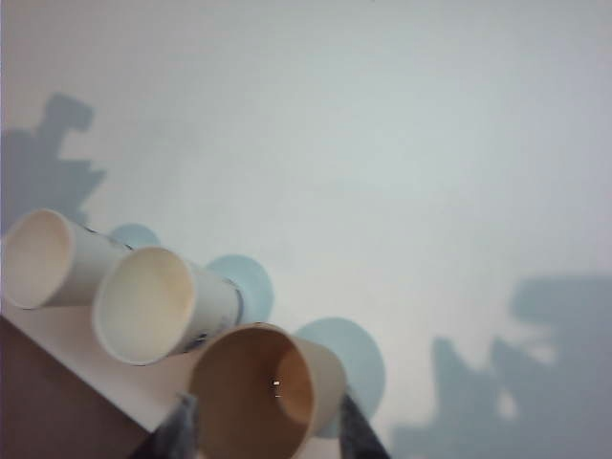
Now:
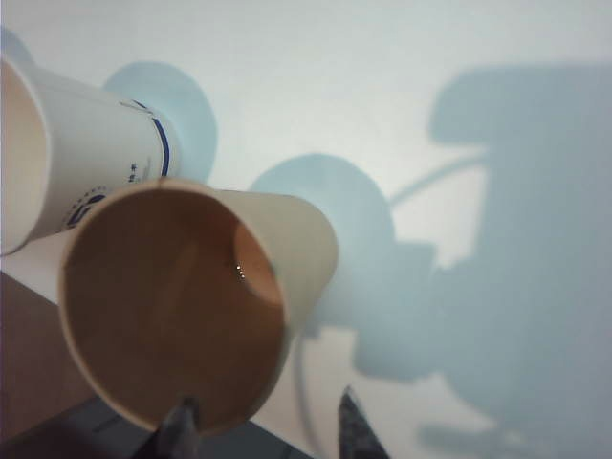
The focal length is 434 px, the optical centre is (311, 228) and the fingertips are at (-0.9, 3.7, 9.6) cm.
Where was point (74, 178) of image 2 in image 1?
[198, 321]
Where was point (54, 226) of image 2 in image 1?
[180, 349]
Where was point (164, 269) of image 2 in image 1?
[236, 381]
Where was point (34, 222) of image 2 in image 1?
[173, 345]
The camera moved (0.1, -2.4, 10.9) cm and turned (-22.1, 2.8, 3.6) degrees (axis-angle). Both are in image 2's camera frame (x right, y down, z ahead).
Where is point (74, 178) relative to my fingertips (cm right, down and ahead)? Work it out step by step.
In image 1: (198, 321)
Lens distortion: small
With the camera's turn undone = (198, 321) rotated by (22.1, -2.8, -3.6) degrees = (177, 159)
Shift in x = 177 - 74 = 103 px
Pixels from centre = 177 - 311 = -134 px
Depth = (focal length × move right - pixels from centre × move ahead) / shift = (434 × 0.1 - (-134) × 10.9) / 103 = (43.4 - (-1460.6)) / 103 = 1504 / 103 = 14.6 cm
Right of the camera = (x - centre x) × depth / focal length = (74 - 311) × 14.6 / 434 = -8.0 cm
Down from the camera = (y - centre y) × depth / focal length = (178 - 228) × 14.6 / 434 = -1.7 cm
Offset = (right, down, depth) - fingertips = (-8.0, -1.7, 14.6) - (-0.9, 3.7, 9.6) = (-7.1, -5.4, 5.0) cm
Would closing now pinch that exact spot? no
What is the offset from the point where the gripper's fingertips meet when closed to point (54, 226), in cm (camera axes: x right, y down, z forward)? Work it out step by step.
In image 1: (180, 349)
Lens distortion: small
With the camera's turn undone = (180, 349) rotated by (22.1, -2.8, -3.6) degrees = (164, 187)
Shift in x = 164 - 54 = 110 px
Pixels from centre = 164 - 311 = -147 px
Depth = (focal length × move right - pixels from centre × move ahead) / shift = (434 × 0.1 - (-147) × 10.9) / 110 = (43.4 - (-1602.3)) / 110 = 1645.7 / 110 = 15.0 cm
Right of the camera = (x - centre x) × depth / focal length = (54 - 311) × 15.0 / 434 = -8.9 cm
Down from the camera = (y - centre y) × depth / focal length = (226 - 228) × 15.0 / 434 = -0.1 cm
Offset = (right, down, depth) - fingertips = (-8.9, -0.1, 15.0) - (-0.9, 3.7, 9.6) = (-8.0, -3.8, 5.4) cm
Would closing now pinch that exact spot? no
